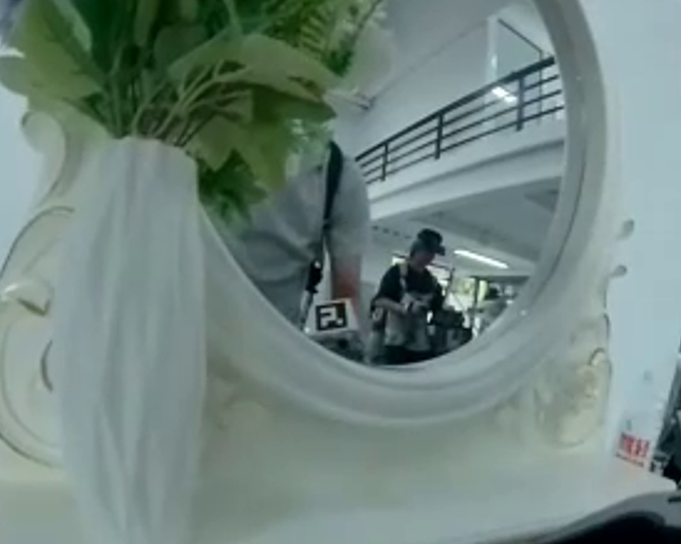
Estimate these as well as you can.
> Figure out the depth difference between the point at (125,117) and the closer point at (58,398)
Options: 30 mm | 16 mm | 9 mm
30 mm
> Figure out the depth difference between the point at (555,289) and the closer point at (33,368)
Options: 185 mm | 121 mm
185 mm
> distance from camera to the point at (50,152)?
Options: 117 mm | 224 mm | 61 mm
224 mm
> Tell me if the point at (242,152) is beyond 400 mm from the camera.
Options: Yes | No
No
